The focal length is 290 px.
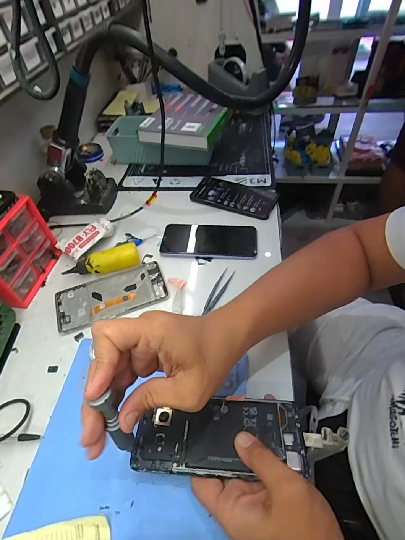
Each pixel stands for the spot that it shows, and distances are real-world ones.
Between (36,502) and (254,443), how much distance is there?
0.723ft

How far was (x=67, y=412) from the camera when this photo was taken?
0.342 m

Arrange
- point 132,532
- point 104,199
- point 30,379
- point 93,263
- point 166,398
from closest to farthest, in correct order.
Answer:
point 166,398, point 132,532, point 30,379, point 93,263, point 104,199

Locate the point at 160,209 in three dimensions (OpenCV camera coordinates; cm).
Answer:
(-8.4, -12.0, 58.5)

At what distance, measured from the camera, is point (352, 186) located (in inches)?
60.05

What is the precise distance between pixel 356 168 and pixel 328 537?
5.224 feet

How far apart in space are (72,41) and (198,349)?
0.614m

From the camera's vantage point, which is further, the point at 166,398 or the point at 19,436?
the point at 19,436

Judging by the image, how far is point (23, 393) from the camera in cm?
36.1

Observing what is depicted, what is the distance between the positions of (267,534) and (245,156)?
0.676 metres

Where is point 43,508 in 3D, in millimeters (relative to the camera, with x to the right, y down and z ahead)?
(-152, 228, 280)

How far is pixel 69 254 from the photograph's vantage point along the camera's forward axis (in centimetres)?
49.1

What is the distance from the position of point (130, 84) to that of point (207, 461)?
107.7 cm

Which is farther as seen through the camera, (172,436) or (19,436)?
(19,436)

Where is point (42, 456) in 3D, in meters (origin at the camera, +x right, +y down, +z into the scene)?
(-0.173, 0.201, 0.316)

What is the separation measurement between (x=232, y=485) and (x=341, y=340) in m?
0.396

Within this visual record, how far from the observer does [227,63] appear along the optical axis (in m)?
0.900

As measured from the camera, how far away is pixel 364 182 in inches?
60.03

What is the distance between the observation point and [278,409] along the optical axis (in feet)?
1.002

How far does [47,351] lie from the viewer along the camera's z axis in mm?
399

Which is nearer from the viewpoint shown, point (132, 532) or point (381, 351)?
point (132, 532)

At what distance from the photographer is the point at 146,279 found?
1.515 feet

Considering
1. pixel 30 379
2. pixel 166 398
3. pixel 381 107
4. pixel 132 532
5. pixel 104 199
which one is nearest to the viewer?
pixel 166 398
